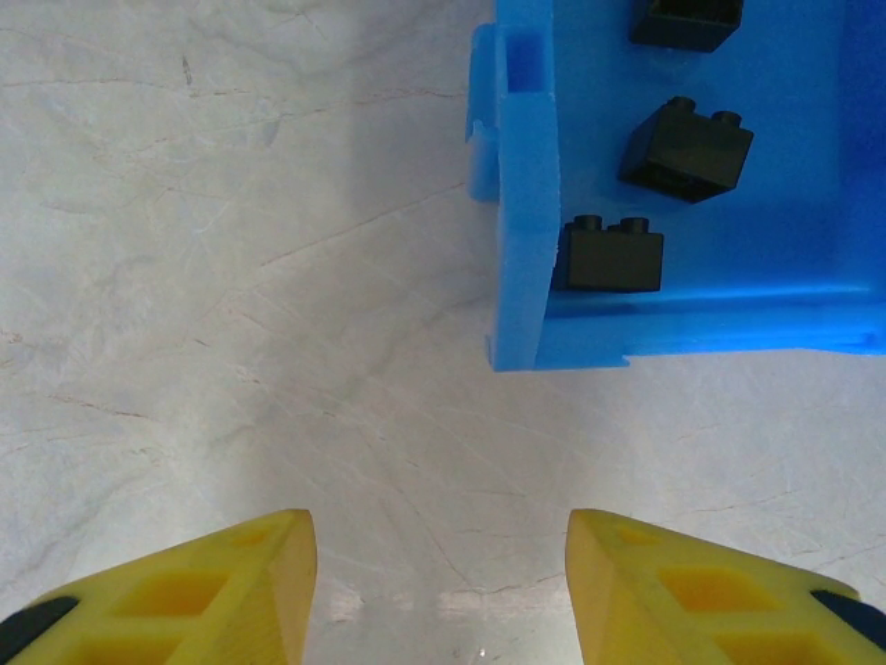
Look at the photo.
how much to nudge the hand left or right for the black lego cube near <687, 155>
(in centimetres)

8.2 cm right

What's the offset between my fingertips and the blue bin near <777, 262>, per axis of my own frame, in centimetres?

13.2 cm right, 0.6 cm up, 13.1 cm forward

Given the wrist camera frame, should the end effector be moved up or down to point directly at the black lego cube near <687, 155>?

up

